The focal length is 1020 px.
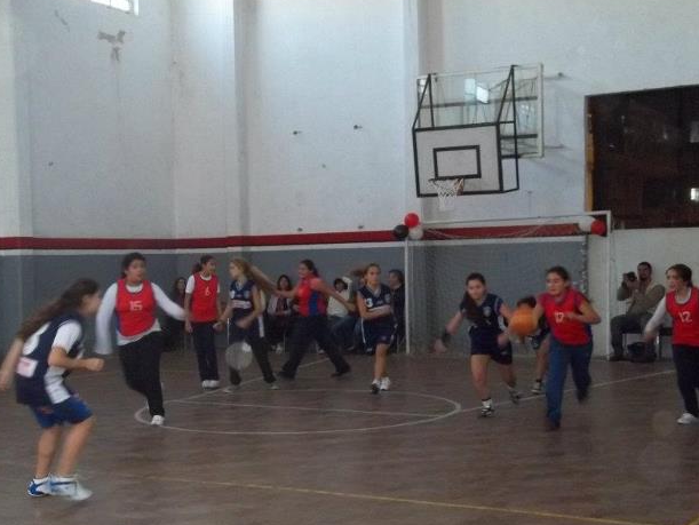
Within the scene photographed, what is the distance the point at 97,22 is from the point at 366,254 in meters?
7.19

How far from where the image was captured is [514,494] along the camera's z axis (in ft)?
25.7

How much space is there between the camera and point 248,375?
657 inches

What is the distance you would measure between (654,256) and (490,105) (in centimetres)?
406

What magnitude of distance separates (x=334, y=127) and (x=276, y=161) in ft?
5.20

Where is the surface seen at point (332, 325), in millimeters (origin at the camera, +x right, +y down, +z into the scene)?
(-348, 1275, 20622)

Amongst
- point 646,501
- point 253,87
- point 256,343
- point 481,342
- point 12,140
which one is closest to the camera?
point 646,501

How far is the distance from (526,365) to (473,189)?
3.34 m

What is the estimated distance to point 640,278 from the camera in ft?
60.2

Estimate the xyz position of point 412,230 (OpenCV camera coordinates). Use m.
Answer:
(1.23, -0.62, 19.91)

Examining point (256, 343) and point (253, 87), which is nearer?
point (256, 343)

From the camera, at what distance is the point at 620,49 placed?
736 inches

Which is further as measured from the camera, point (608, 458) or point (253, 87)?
point (253, 87)

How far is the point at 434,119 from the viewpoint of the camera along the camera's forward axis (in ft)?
63.0

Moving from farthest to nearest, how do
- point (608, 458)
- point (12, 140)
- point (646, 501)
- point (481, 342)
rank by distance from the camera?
point (12, 140)
point (481, 342)
point (608, 458)
point (646, 501)

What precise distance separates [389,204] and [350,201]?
909mm

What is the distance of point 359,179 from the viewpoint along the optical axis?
21186 mm

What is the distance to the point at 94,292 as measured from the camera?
26.0ft

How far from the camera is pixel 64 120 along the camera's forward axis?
19845 millimetres

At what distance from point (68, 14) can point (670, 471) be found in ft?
50.8

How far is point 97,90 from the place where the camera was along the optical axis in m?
20.6

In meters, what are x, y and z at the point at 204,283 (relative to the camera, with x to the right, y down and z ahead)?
(-2.01, 0.29, 14.10)

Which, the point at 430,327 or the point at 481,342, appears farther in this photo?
the point at 430,327
